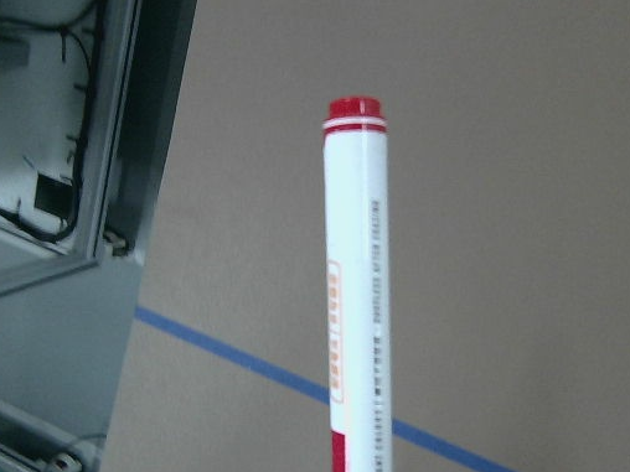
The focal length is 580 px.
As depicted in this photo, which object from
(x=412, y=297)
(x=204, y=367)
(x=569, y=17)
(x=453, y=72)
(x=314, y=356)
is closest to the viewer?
(x=569, y=17)

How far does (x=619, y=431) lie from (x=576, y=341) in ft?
0.171

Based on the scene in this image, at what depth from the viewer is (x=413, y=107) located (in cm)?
30.2

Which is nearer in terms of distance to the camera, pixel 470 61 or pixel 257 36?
pixel 470 61

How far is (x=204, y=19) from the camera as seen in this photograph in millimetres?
337

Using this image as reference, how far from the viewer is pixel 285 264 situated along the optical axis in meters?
0.345

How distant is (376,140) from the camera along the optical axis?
0.116m

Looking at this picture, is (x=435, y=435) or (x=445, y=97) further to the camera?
(x=435, y=435)

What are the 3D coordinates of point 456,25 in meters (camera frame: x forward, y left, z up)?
(0.286, -0.070, 0.103)

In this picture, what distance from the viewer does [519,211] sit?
0.959ft

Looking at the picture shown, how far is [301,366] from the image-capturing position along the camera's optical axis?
35.4 cm

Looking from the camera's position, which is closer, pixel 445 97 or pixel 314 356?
pixel 445 97

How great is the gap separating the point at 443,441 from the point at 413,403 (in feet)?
0.093

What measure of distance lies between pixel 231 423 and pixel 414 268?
6.61 inches

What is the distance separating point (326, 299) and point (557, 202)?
137 millimetres

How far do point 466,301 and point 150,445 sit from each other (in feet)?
0.830

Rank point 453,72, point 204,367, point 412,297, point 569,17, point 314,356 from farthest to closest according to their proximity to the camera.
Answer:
point 204,367
point 314,356
point 412,297
point 453,72
point 569,17

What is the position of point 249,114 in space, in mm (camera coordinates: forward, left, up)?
(336, 38, 70)

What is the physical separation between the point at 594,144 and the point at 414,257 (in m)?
0.104

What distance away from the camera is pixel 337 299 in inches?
4.61

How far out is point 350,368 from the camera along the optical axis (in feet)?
0.381

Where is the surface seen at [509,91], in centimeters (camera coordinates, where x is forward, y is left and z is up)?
(28.3, -9.5, 7.1)

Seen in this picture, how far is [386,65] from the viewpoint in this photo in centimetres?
30.4
